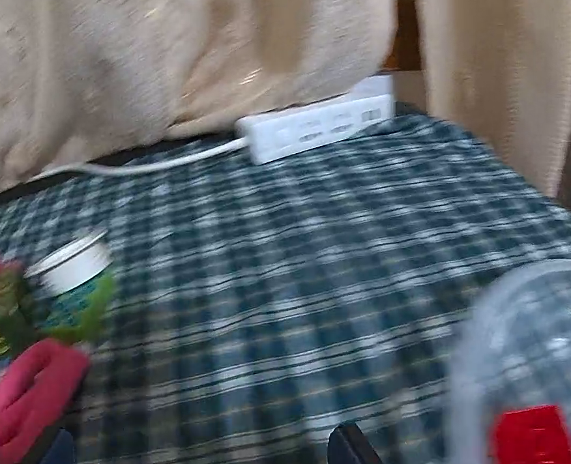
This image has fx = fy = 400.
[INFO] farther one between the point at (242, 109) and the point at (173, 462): point at (242, 109)
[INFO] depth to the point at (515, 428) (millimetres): 133
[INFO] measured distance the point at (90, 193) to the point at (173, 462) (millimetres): 325
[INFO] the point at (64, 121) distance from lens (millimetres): 401
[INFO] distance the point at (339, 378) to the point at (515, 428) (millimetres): 89
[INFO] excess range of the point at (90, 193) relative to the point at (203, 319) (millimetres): 169
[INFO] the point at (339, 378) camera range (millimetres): 185
